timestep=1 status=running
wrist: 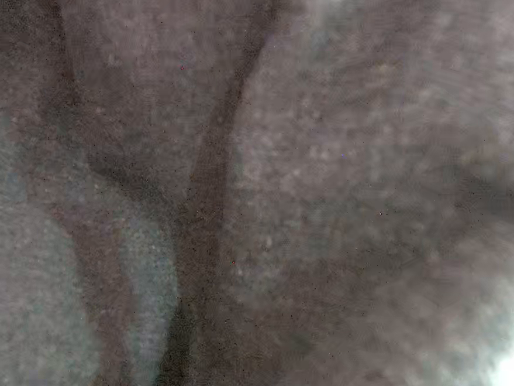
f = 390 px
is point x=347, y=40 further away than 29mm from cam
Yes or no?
yes

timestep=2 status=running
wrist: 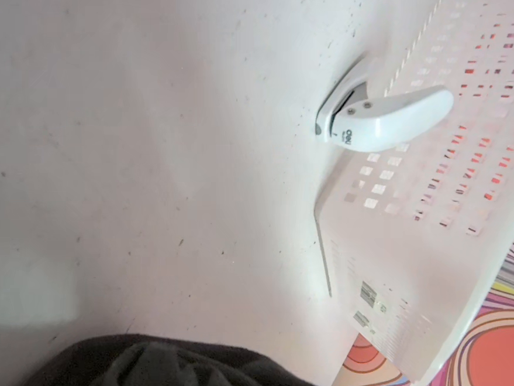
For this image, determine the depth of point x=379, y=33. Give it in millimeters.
Approximately 261mm.

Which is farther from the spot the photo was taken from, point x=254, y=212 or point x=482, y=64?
Point x=482, y=64 is the more distant one.

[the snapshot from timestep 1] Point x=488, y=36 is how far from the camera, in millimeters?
Maybe 57mm.

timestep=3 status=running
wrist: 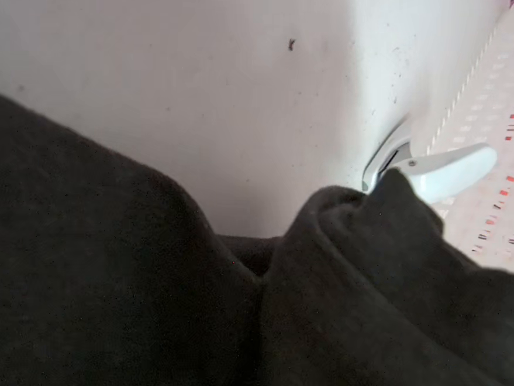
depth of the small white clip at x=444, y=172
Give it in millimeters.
About 229mm from the camera.

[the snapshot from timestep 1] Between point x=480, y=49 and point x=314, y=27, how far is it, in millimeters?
22mm or so.

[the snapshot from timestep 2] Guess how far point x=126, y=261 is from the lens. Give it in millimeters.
I'd say 130mm.

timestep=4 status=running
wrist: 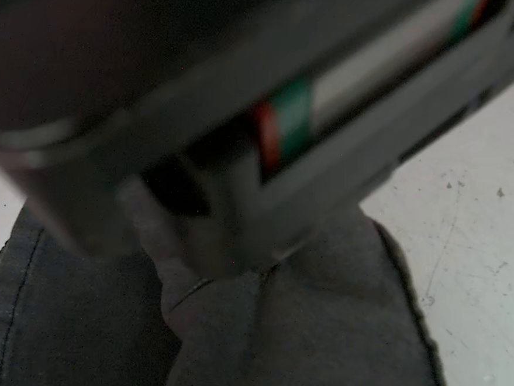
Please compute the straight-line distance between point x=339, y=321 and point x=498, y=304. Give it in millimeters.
That's roughly 103mm.

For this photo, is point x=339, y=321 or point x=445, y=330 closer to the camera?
Point x=339, y=321 is the nearer one.

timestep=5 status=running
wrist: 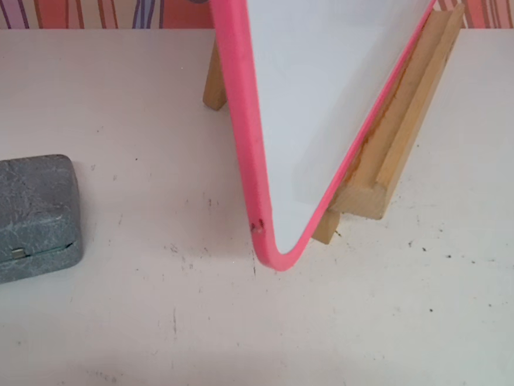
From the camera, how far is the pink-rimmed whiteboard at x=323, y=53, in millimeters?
The pink-rimmed whiteboard at x=323, y=53 sits about 131mm away.

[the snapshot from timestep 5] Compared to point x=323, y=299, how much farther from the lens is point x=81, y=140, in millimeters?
Looks like 74mm.

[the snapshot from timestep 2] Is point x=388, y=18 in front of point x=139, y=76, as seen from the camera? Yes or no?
no

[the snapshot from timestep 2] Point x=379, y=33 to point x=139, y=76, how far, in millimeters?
Roughly 192mm.

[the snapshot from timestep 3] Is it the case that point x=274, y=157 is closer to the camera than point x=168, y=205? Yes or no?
no

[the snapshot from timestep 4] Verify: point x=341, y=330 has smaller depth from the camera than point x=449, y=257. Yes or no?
yes

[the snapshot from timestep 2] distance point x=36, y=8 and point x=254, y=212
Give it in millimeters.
Just about 135mm.

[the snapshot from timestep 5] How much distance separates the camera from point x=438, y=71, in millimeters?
It's about 249mm away.

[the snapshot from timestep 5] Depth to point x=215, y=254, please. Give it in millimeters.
Estimated at 209mm.

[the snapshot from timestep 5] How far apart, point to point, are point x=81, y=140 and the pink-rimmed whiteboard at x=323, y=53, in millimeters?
Looks like 199mm.

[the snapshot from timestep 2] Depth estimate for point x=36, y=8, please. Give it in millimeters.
It's roughly 82mm from the lens.

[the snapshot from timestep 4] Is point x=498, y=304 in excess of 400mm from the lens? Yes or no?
no

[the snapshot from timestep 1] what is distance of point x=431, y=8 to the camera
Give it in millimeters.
Close to 60mm.

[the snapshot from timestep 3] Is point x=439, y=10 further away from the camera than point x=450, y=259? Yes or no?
yes

